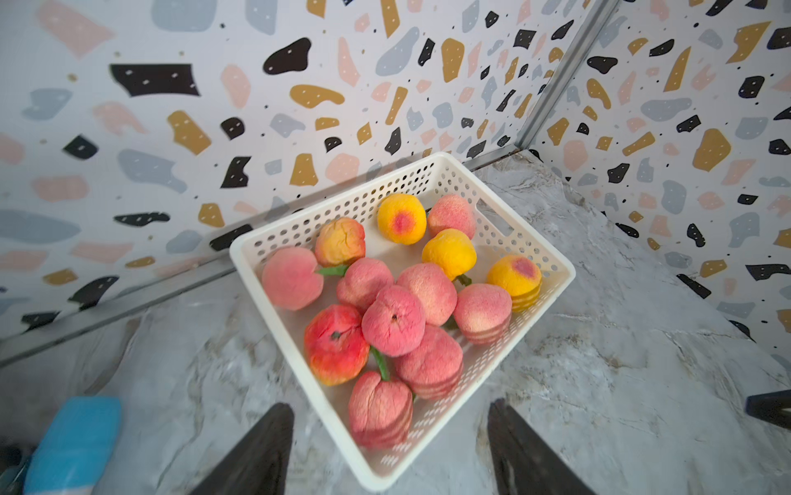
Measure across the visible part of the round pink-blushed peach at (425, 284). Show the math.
Physical size ~ 6.8 cm
Edge pixels: (412, 266), (449, 316)
Apparent size = sqrt((449 - 412)**2 + (316 - 266)**2) = 62 px
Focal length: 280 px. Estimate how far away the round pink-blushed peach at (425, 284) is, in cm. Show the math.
Depth = focal length * physical size / apparent size = 280 * 6.8 / 62 = 30.7 cm
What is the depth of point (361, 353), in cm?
27.6
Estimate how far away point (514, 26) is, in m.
0.416
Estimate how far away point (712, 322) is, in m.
0.470
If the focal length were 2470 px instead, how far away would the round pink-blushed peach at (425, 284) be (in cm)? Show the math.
Depth = focal length * physical size / apparent size = 2470 * 6.8 / 62 = 270.9 cm
